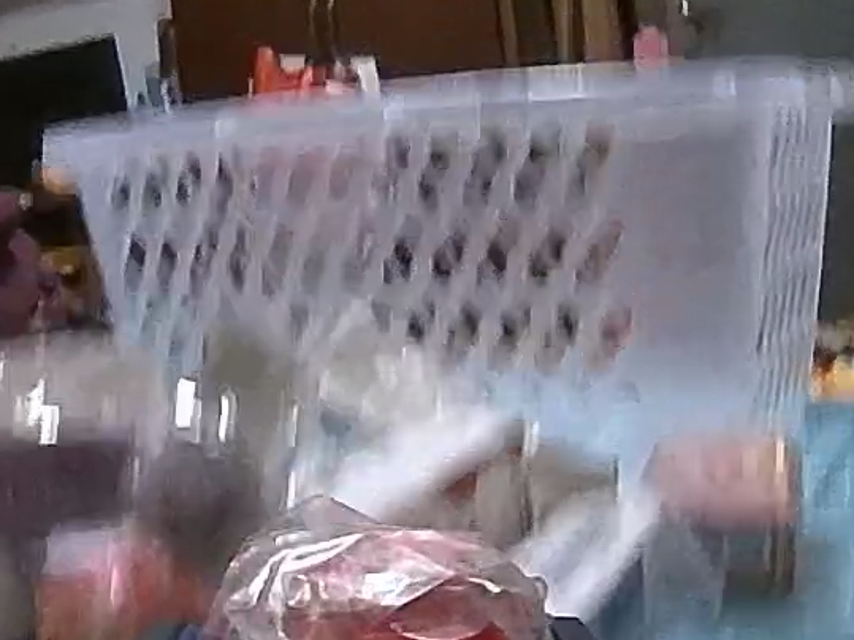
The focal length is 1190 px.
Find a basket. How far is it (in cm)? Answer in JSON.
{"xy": [596, 225], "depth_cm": 33.2}
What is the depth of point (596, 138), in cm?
32.1
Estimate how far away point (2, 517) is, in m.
0.25
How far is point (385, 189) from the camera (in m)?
0.36
